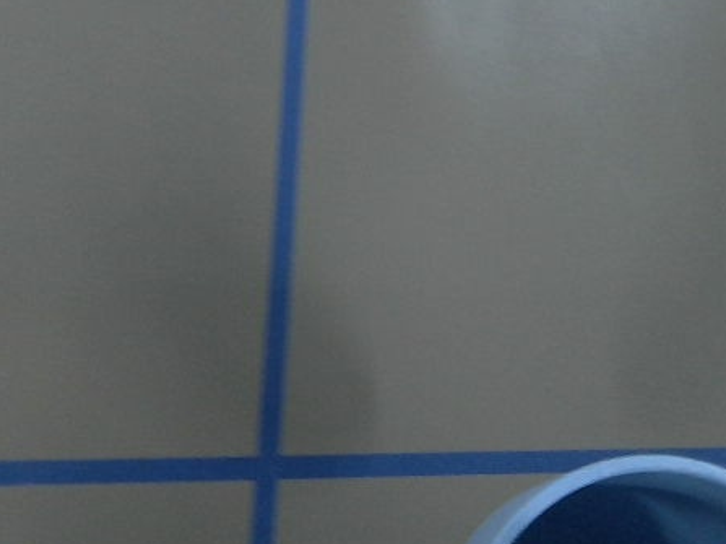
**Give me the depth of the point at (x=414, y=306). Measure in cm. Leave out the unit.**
35.7

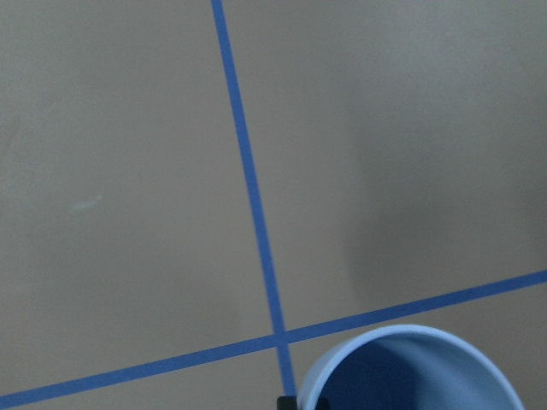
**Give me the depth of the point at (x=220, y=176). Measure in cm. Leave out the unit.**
34.6

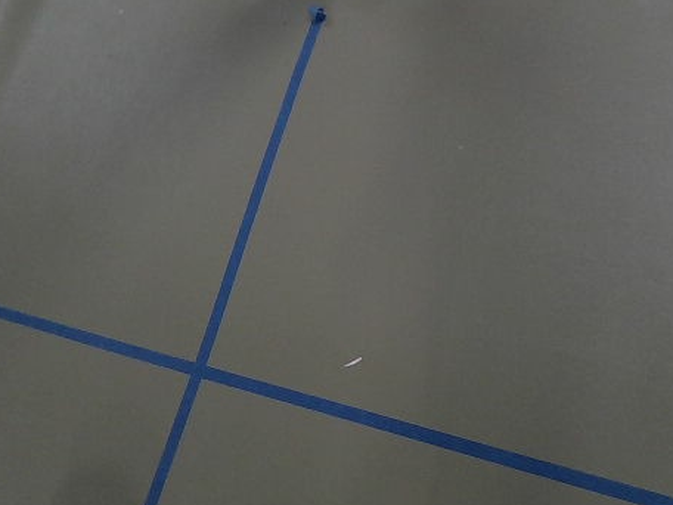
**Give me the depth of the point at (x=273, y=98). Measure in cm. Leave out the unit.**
60.2

